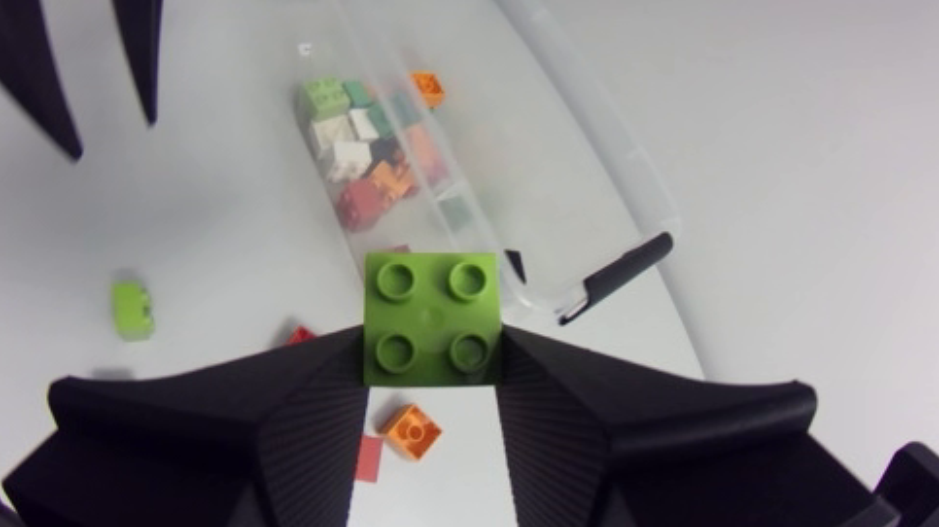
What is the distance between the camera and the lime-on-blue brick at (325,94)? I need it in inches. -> It's about 12.6 inches away.
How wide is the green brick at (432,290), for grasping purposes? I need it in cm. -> Close to 3.0 centimeters.
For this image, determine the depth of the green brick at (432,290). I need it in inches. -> About 3.9 inches from the camera.
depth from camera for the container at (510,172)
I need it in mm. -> About 393 millimeters.
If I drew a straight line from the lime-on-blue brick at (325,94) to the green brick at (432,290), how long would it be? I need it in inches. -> It's about 10.3 inches.
